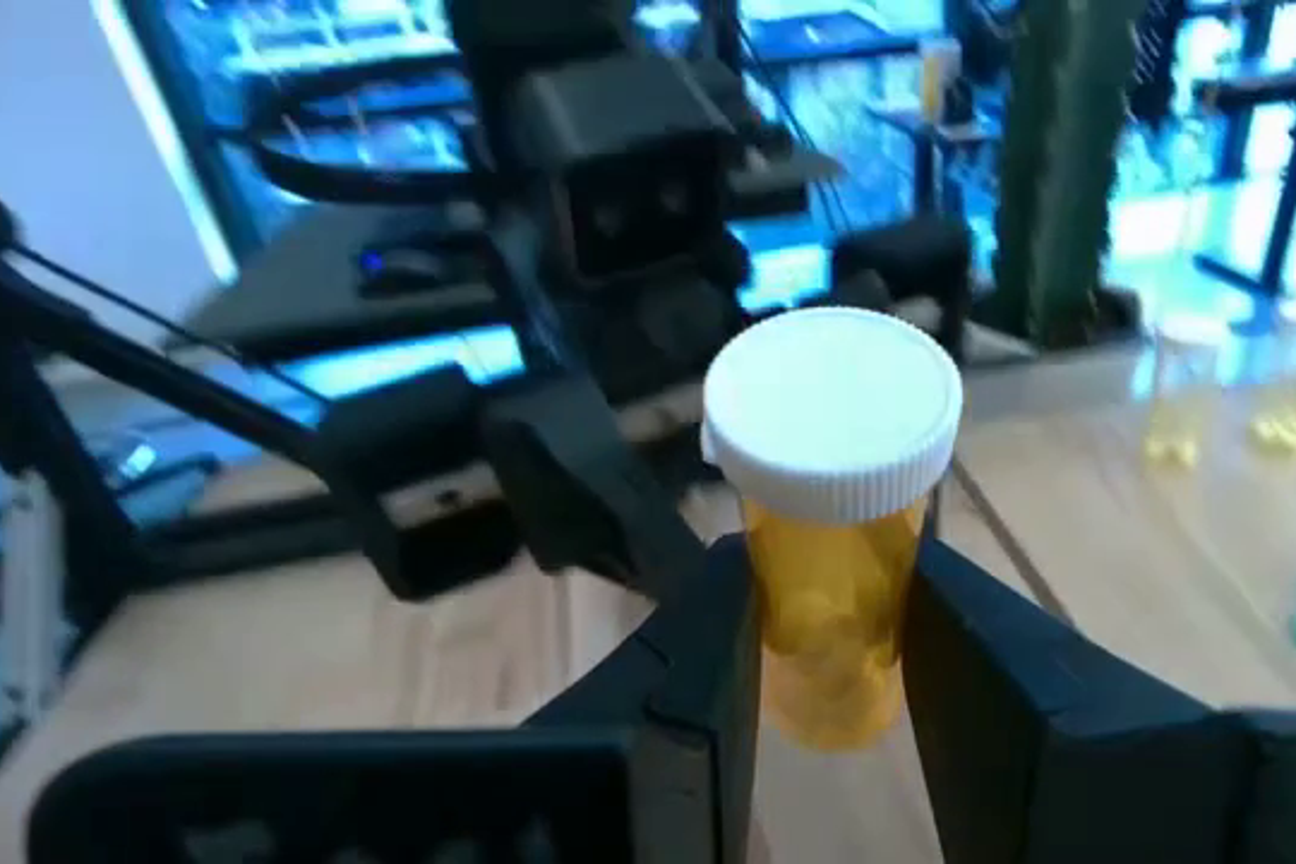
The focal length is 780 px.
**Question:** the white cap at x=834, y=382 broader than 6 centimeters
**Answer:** no

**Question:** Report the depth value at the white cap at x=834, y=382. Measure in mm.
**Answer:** 80 millimeters

